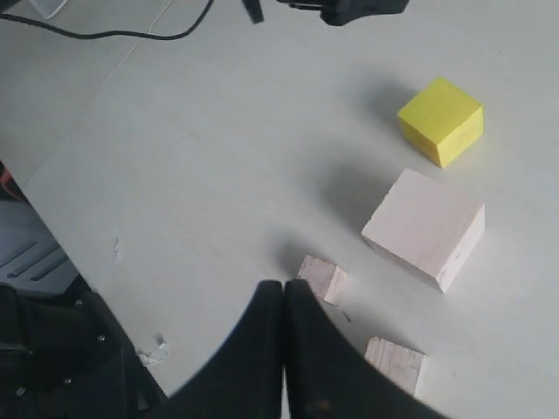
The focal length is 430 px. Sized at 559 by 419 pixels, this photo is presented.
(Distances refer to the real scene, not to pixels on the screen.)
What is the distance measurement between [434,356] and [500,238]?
0.449 feet

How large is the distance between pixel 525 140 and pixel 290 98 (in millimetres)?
310

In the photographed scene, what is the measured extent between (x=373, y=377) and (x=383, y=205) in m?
0.363

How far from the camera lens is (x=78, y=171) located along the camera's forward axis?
2.561 feet

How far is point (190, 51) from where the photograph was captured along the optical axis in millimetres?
773

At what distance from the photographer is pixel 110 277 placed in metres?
0.653

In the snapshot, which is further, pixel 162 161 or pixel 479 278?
pixel 162 161

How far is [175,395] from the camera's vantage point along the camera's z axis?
0.067 meters

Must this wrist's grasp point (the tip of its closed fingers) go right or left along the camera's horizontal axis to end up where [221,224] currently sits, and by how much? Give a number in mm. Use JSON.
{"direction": "left", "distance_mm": 81}

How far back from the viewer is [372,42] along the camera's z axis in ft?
1.996

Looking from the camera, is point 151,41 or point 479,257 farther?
point 151,41

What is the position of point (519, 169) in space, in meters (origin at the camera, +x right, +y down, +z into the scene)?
(0.256, -0.024, 0.461)

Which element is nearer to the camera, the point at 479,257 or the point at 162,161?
the point at 479,257

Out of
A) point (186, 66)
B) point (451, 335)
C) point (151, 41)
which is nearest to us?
point (451, 335)

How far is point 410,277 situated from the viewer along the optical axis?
18.37 inches

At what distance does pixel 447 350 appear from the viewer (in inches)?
16.77

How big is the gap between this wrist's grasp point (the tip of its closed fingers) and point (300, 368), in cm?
4.3

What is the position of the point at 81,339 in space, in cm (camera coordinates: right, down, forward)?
(-25.5, 19.0, 56.4)

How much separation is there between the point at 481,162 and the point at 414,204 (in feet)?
0.417

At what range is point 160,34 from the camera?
827mm

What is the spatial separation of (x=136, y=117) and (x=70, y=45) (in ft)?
1.112

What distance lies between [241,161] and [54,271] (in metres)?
1.026

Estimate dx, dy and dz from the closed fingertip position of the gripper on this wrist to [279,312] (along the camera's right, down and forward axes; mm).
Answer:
(-1, -7, -23)

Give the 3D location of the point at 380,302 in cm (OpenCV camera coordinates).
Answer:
(11.1, 11.9, 47.0)

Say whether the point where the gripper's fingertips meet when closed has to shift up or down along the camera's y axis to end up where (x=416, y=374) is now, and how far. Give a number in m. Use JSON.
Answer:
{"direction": "down", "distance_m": 0.128}

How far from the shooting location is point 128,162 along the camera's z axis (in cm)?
73.2

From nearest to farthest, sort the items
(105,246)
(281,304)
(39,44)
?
(281,304), (105,246), (39,44)
